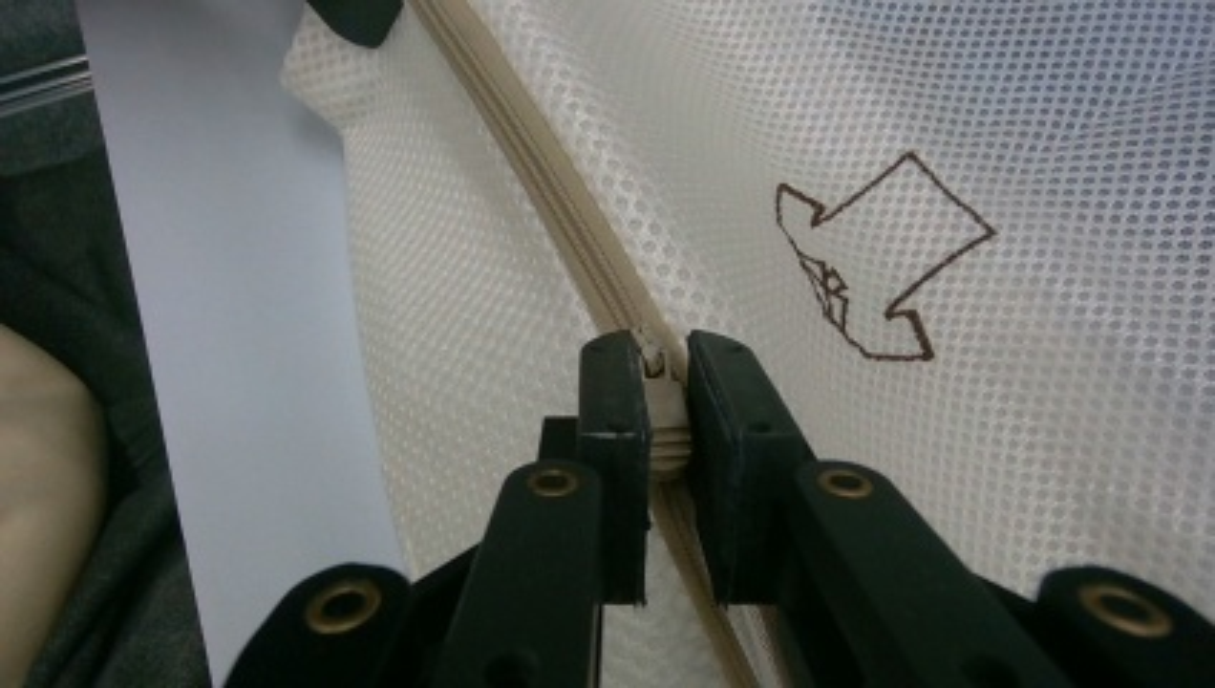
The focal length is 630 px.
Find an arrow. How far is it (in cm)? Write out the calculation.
Pixel: (872, 265)
Edge pixels: (821, 306), (945, 182)
Size in the image = √((945 − 821)² + (306 − 182)²) = 175 px
True size ≈ 5.2 cm
Distance from the camera = focal length × true size ÷ size in the image = 630 × 5.2 ÷ 175 = 18.7 cm
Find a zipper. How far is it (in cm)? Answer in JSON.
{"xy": [528, 159], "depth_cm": 12.5}
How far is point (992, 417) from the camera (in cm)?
16.3
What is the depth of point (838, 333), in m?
0.177
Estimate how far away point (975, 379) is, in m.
0.166
